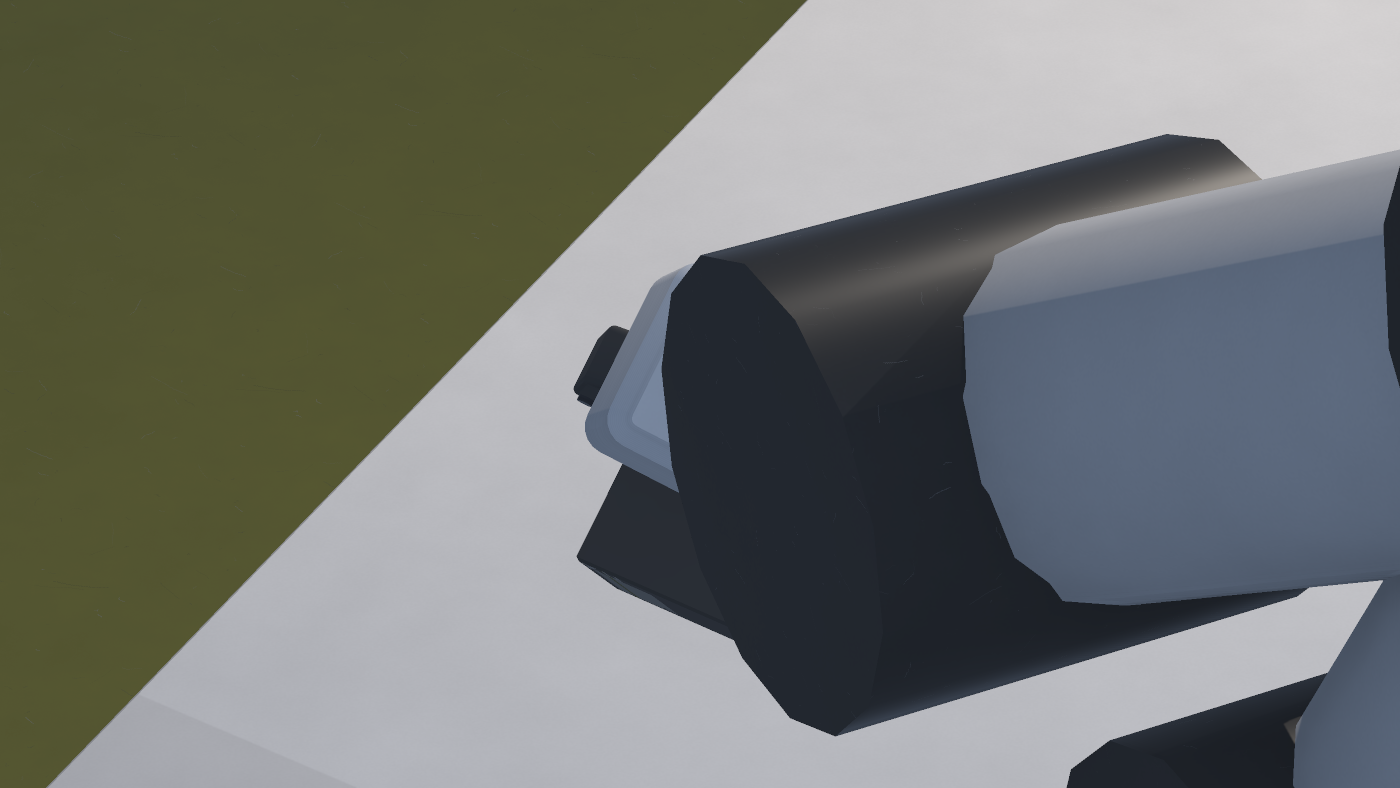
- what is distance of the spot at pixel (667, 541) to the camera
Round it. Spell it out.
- one hundred twenty-three centimetres
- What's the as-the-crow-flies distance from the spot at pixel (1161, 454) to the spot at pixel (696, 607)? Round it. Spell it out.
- thirty-five centimetres
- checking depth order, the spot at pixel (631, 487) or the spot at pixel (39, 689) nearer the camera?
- the spot at pixel (631, 487)
